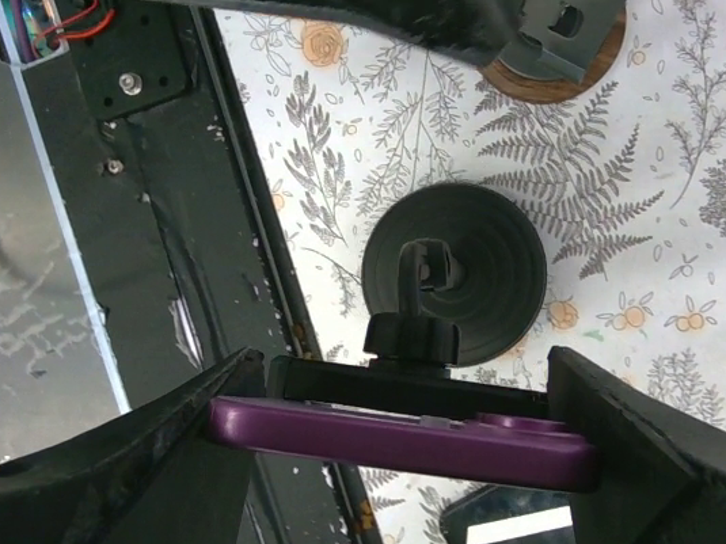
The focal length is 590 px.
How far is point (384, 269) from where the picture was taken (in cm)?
36.3

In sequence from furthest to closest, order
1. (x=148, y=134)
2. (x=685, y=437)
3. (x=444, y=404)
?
(x=148, y=134) → (x=444, y=404) → (x=685, y=437)

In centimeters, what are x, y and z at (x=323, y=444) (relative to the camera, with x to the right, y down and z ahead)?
(-0.7, 3.0, 10.1)

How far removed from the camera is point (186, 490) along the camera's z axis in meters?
0.098

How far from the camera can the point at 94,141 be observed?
403 millimetres

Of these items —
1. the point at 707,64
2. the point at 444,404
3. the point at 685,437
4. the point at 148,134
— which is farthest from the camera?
the point at 148,134

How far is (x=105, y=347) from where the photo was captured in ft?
1.350

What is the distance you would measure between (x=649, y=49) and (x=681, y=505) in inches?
13.40

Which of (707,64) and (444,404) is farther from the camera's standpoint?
(707,64)

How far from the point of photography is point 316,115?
0.379 metres

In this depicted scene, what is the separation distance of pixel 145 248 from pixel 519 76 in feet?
0.864

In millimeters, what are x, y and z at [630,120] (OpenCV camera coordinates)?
(162, -92, 344)

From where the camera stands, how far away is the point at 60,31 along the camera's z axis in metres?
0.397

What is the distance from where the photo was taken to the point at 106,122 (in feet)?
1.314

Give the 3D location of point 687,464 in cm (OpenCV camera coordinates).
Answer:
(4.1, 2.5, 7.1)

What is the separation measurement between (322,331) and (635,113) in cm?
23.8

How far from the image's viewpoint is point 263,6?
109mm

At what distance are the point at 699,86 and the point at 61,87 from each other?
0.406 metres

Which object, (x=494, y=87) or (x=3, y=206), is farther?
(x=3, y=206)

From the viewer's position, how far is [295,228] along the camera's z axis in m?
0.385

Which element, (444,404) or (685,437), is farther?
(444,404)

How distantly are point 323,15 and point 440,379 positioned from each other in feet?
0.306

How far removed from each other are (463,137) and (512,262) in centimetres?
8.4
